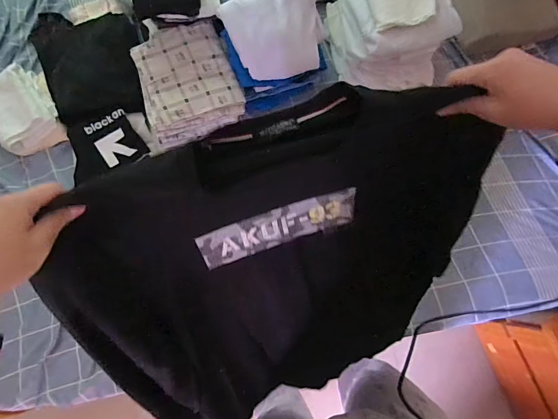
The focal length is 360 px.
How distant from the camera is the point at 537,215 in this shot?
3.640ft

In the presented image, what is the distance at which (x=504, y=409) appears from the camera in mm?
1392

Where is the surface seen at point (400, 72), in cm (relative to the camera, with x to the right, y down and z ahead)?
(35.8, -40.5, 106.8)

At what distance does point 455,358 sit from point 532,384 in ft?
0.78

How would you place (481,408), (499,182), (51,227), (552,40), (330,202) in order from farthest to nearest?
(481,408) → (552,40) → (499,182) → (330,202) → (51,227)

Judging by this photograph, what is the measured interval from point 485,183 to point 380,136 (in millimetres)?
558

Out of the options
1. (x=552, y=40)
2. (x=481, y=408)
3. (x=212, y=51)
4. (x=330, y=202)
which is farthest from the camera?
(x=481, y=408)

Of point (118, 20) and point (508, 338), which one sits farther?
point (508, 338)

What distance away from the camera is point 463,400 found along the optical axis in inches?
53.96

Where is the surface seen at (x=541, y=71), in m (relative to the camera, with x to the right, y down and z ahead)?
(0.266, -0.140, 0.373)

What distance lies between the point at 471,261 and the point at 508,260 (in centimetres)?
11.2

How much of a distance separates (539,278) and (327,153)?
0.79m

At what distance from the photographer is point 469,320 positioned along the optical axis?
1.05m

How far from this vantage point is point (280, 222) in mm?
499

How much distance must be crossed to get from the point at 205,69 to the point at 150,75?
0.15 m

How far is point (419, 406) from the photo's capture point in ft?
1.99

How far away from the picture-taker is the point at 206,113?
0.97m

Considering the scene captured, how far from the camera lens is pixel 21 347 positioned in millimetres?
943

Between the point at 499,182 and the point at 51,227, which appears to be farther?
the point at 499,182

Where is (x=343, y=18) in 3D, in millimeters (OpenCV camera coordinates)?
(193, -577, 1076)

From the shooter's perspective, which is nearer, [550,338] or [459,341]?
[550,338]

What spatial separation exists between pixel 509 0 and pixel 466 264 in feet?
3.20

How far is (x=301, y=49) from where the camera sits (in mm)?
969
